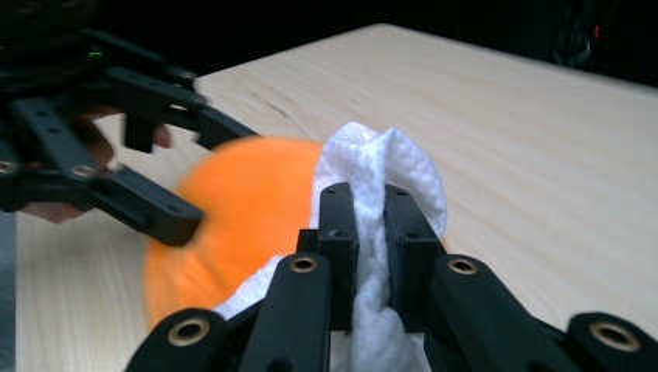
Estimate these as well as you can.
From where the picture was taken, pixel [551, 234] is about 23.1 cm away.
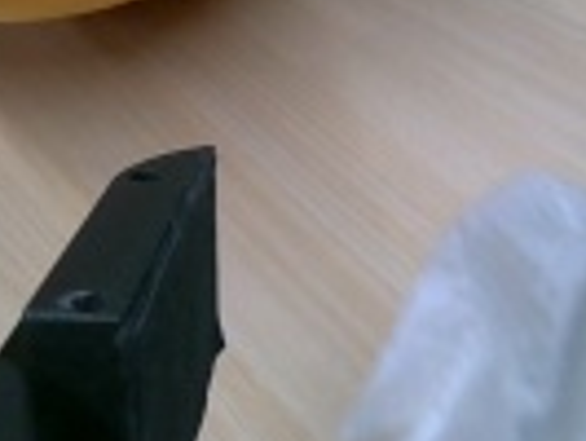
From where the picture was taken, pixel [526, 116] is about 21.1 cm away.
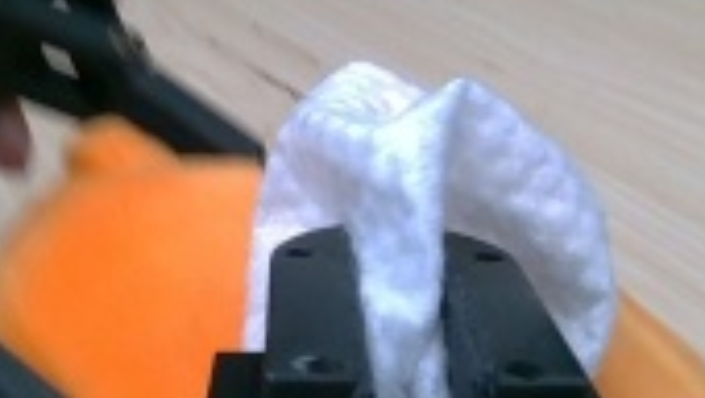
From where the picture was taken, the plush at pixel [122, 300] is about 12.6 cm away.
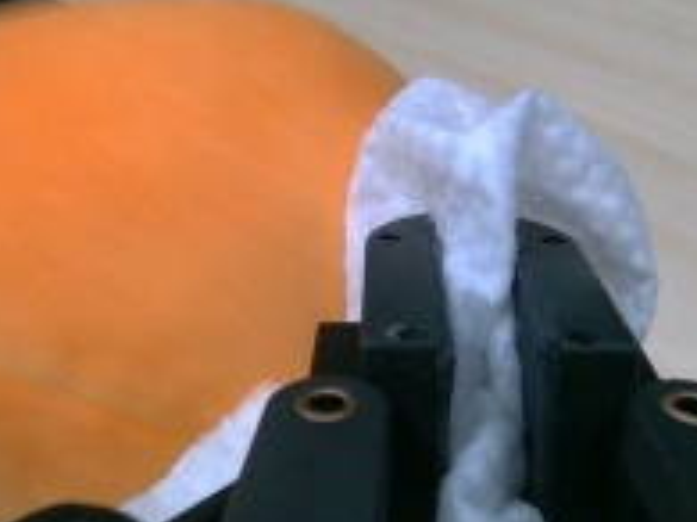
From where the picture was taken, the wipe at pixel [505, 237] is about 9.2 cm away.
